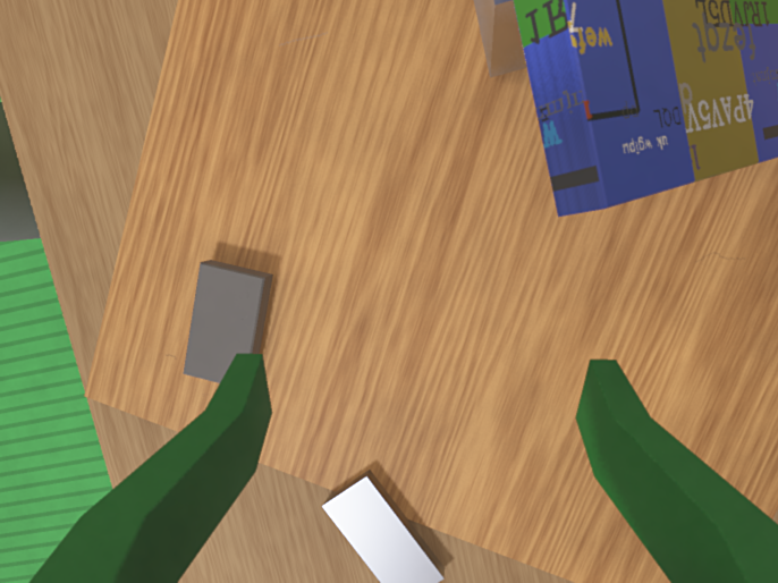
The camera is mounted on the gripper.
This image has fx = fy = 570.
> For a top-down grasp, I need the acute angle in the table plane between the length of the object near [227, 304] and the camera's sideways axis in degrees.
78°.
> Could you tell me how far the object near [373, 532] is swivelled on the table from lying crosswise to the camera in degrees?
53°.
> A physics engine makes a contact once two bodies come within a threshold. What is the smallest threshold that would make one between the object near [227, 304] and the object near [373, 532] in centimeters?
6.7 cm.
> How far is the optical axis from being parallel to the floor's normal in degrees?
13°.
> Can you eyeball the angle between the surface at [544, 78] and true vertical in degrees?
43°.
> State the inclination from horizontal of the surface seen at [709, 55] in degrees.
43°.
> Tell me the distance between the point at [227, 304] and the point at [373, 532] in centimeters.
12.9 cm.
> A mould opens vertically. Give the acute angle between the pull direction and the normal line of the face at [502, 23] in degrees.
90°.
